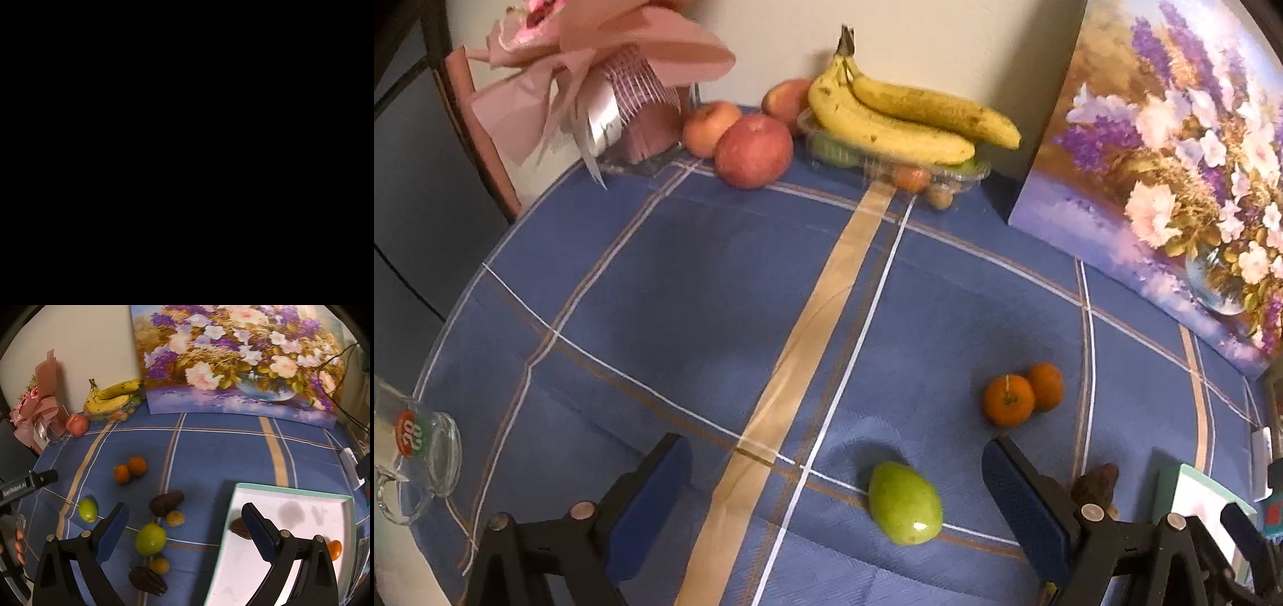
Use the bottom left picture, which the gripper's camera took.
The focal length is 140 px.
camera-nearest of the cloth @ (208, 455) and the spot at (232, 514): The spot at (232, 514)
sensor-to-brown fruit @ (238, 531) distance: 6.4in
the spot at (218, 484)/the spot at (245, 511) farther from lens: The spot at (218, 484)
